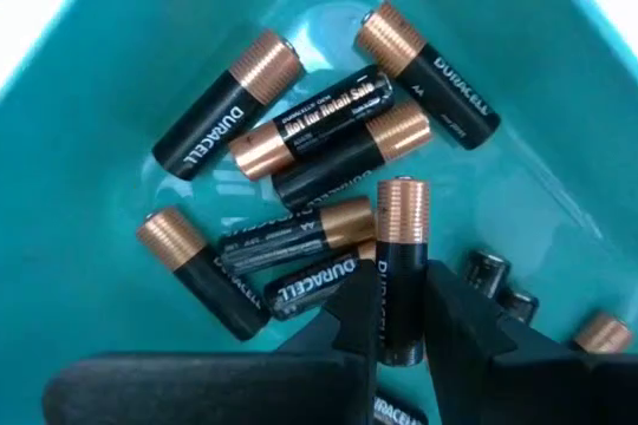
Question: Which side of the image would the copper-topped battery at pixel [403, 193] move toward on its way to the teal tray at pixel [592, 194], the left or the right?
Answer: Right

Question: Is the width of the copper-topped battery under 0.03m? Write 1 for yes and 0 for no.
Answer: 1

